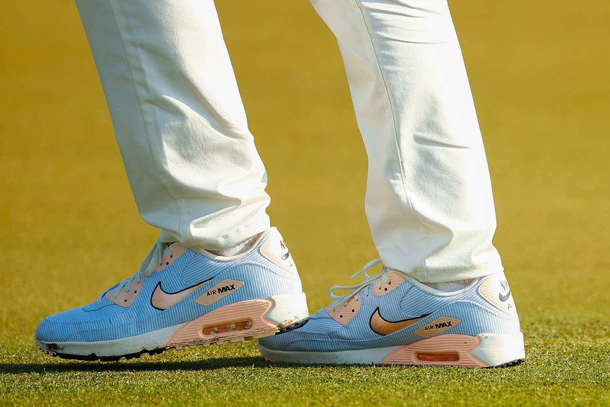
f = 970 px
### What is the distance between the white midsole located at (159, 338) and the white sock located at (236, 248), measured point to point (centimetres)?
13.0 centimetres.

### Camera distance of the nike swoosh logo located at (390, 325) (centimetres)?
108.7 centimetres.

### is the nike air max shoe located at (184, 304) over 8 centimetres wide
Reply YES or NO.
YES.

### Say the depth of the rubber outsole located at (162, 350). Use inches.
42.0 inches.

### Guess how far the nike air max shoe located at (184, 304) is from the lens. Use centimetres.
105.8 centimetres.

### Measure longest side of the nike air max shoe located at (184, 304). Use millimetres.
295 millimetres.

